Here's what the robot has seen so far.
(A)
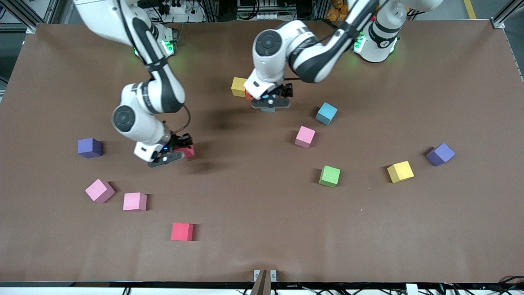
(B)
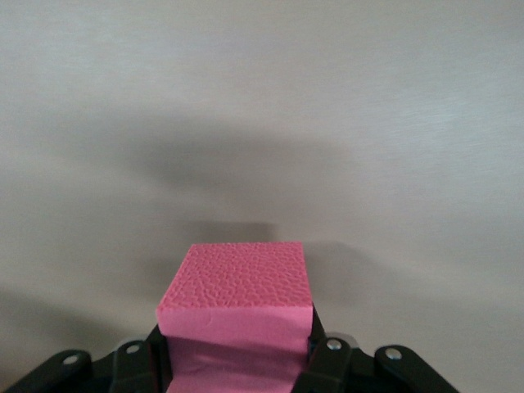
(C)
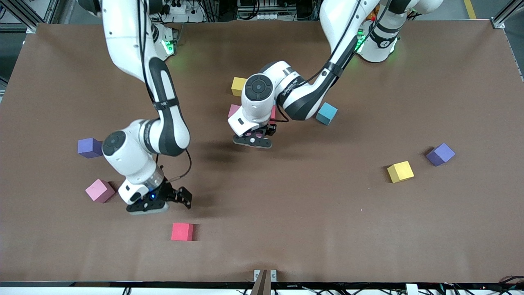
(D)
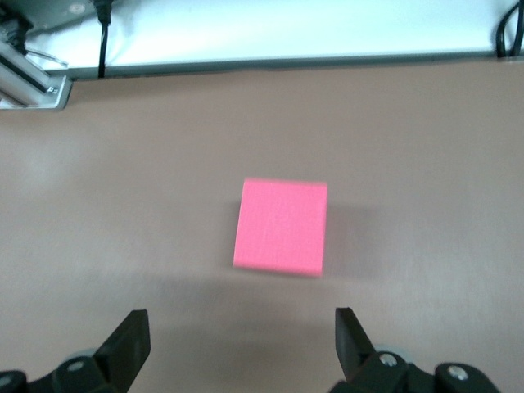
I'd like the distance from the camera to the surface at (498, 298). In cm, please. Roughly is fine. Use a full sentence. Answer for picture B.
The distance from the camera to the surface at (498, 298) is 20 cm.
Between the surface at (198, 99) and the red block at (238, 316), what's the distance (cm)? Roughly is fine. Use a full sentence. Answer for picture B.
The real-world distance between the surface at (198, 99) and the red block at (238, 316) is approximately 14 cm.
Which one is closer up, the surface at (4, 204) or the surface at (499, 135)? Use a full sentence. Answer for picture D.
Between the surface at (4, 204) and the surface at (499, 135), the one closer to the camera is the surface at (499, 135).
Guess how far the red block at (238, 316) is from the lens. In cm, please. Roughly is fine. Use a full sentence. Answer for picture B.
The red block at (238, 316) lies at roughly 12 cm from the camera.
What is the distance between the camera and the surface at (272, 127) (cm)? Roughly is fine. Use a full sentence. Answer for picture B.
The camera depth at the surface at (272, 127) is 20 cm.
